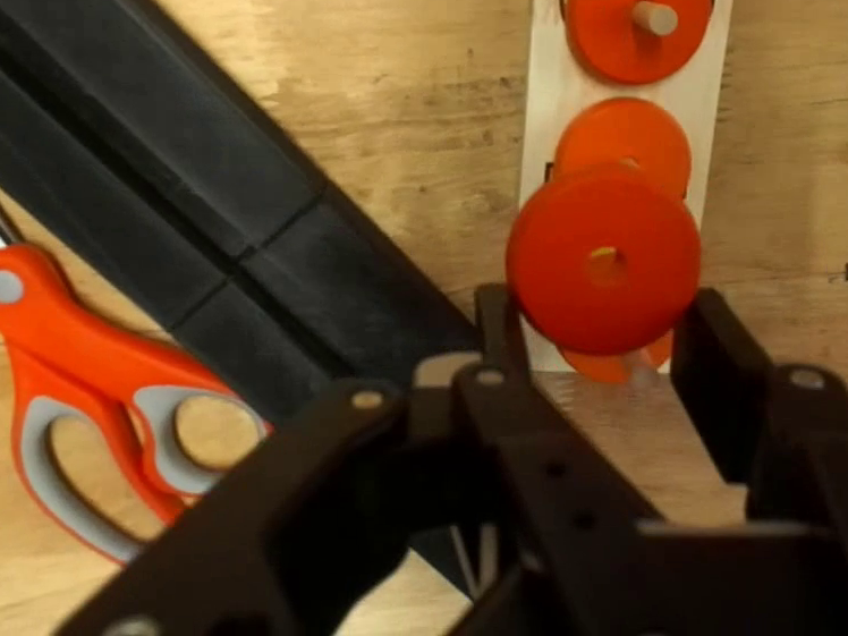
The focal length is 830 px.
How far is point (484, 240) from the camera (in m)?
0.252
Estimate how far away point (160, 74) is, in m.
0.217
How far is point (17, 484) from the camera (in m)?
0.274
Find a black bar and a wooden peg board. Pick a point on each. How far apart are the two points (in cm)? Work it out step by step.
Black bar: pixel (175, 170), depth ≈ 22.6 cm
Wooden peg board: pixel (553, 81), depth ≈ 22.6 cm
Gap across the image ≈ 10.6 cm
Depth gap = 22.6 - 22.6 = 0.0 cm
Total distance = √(gap across the image² + depth gap²) = √(10.6² + 0.0²) = 10.6 cm
